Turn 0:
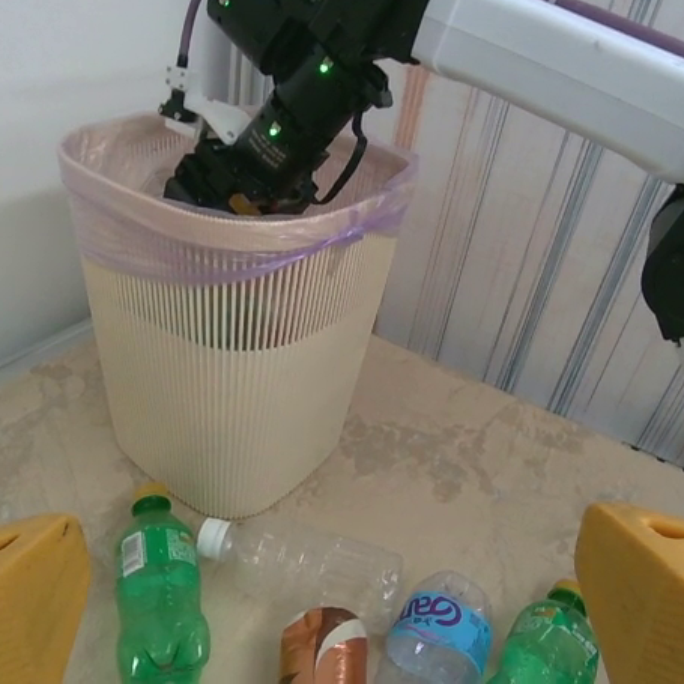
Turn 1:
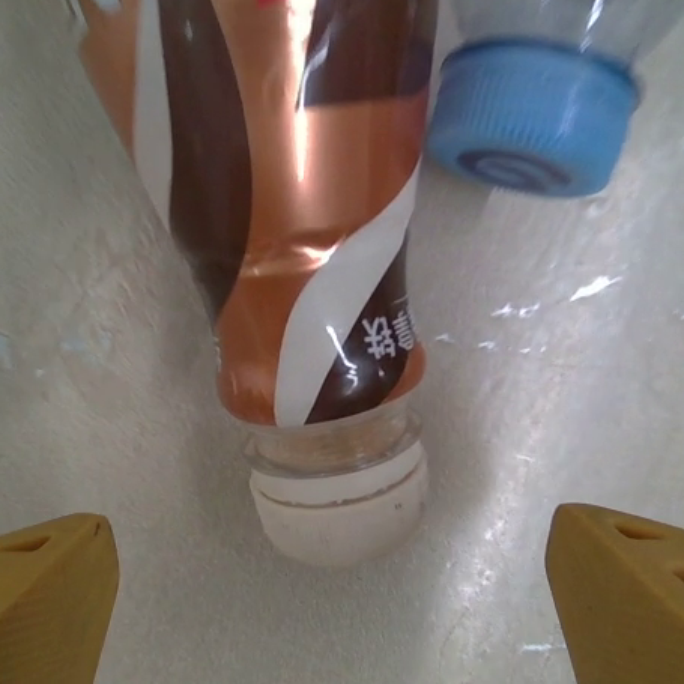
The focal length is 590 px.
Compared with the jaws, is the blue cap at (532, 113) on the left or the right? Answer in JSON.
{"estimate": "right"}
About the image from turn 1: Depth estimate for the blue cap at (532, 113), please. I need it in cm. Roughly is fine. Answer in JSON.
{"estimate_cm": 9}
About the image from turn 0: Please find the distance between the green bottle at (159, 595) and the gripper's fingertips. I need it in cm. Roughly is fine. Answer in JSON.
{"estimate_cm": 37}
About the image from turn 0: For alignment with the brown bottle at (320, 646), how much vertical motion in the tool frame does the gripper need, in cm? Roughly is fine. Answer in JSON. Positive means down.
{"down_cm": 29}
